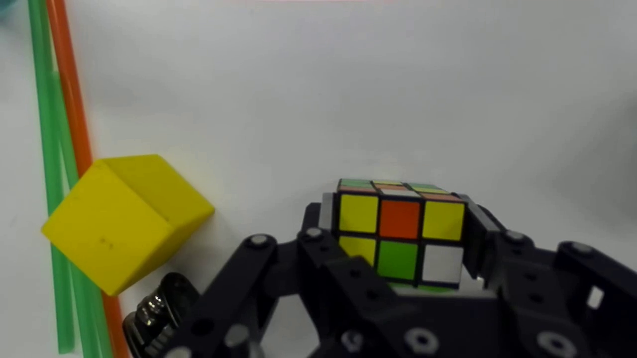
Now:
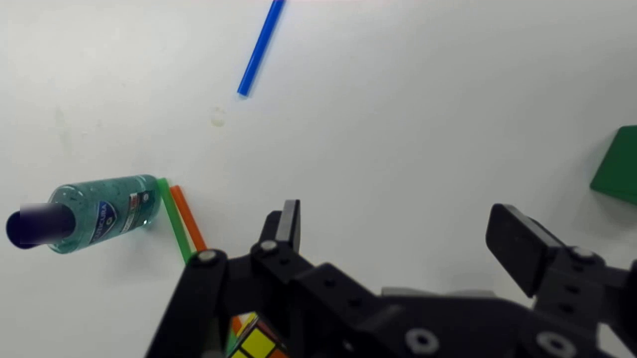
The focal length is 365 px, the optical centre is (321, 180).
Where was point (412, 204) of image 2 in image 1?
[385, 96]
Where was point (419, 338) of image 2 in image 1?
on the gripper
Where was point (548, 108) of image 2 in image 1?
[613, 16]
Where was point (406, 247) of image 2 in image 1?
[357, 154]
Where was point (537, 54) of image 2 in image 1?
out of view
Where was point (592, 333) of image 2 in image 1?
on the gripper
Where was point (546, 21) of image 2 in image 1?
out of view
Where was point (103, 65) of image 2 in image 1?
out of view
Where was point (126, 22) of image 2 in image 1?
out of view
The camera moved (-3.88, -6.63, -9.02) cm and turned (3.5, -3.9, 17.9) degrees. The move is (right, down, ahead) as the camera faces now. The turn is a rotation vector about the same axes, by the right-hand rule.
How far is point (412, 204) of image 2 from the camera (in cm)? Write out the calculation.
Match in image 1: (385, 96)
Lens distortion: small
With the camera's turn undone = (385, 96) rotated by (-3.5, 3.9, -17.9) degrees = (384, 99)
Disparity in y = 99 - 204 = -105 px
Pixels from centre = 99 - 180 = -81 px
Depth = (focal length · move down - pixels from centre · move ahead) / disparity = (365 · (-6.63) - (-81) · (-9.02)) / (-105) = (-2419.95 - 730.62) / (-105) = -3150.57 / (-105) = 30.0 cm
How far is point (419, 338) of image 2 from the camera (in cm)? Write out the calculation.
Match in image 1: it moves with the camera, so can't triangulate
Depth ≈ 7.3 cm
